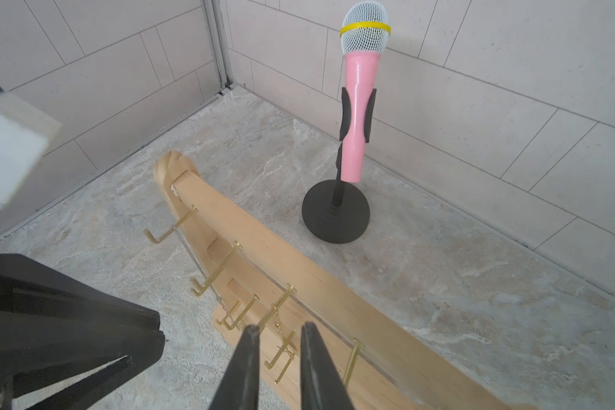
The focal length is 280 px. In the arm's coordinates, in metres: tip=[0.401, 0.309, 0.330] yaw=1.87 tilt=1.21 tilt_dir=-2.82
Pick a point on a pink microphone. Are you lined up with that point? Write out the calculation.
Pink microphone: at (366, 29)
Going straight down, the gripper lands: below the image
Error right in the image ≈ 0.085 m
Error up in the image ≈ 0.264 m
Image right, in the arm's axes = (cos(yaw), sin(yaw)) = (cos(1.87), sin(1.87)) = (-0.295, 0.956)
Image up, in the arm's axes = (-sin(yaw), cos(yaw)) = (-0.956, -0.295)
Move = error right × image right + error up × image up = 0.085 × (-0.295, 0.956) + 0.264 × (-0.956, -0.295) = (-0.277, 0.003) m
New position = tip + move = (0.401, 0.309) + (-0.277, 0.003) = (0.124, 0.312) m
Distance to move = √((-0.277)² + 0.003²) = 0.277 m
Lined up (within 0.02 m)? 0.277 ≥ 0.02, so no
